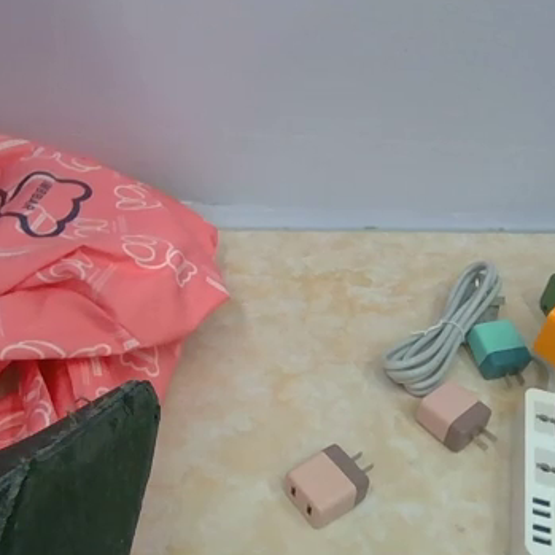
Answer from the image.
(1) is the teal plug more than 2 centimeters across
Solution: yes
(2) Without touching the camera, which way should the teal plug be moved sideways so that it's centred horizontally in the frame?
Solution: left
